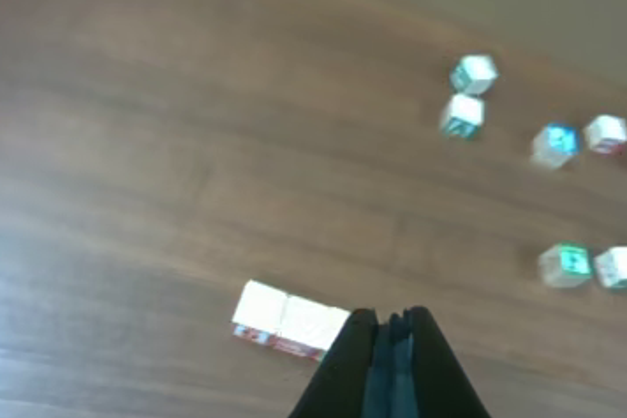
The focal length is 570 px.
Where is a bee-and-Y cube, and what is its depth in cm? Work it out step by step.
Position in the image: (555, 143)
Endpoints: (532, 146), (578, 146)
Size in pixels = 578 − 532 = 46 px
True size ≈ 4.6 cm
Depth = focal length × true size ÷ size in pixels = 570 × 4.6 ÷ 46 = 57.0 cm
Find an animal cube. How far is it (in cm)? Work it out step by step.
Position in the image: (562, 263)
Endpoints: (539, 265), (589, 265)
Size in pixels = 589 − 539 = 50 px
True size ≈ 4.3 cm
Depth = focal length × true size ÷ size in pixels = 570 × 4.3 ÷ 50 = 49.0 cm
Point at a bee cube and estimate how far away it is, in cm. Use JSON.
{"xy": [622, 263], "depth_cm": 52.5}
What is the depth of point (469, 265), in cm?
50.1
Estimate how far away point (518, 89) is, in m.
0.656
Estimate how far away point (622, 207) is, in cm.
60.8
